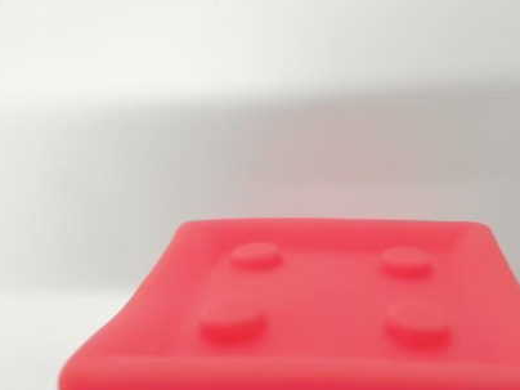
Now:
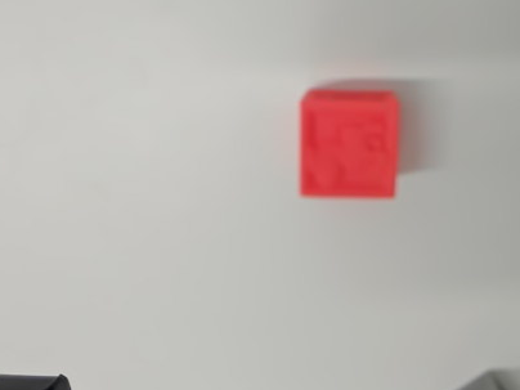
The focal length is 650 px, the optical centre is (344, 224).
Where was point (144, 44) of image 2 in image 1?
out of view
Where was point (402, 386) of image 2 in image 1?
out of view
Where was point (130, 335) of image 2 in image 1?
out of view
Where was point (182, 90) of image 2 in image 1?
out of view
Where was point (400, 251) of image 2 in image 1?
out of view
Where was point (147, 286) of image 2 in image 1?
out of view
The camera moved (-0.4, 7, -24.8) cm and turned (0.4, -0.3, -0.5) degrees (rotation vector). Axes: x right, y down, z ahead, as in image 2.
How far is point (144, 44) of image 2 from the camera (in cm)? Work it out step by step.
Match in image 1: out of view, so can't triangulate
Depth ~ 39.3 cm
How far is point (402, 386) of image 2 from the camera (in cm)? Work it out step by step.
Match in image 1: out of view, so can't triangulate
Depth ~ 45.5 cm
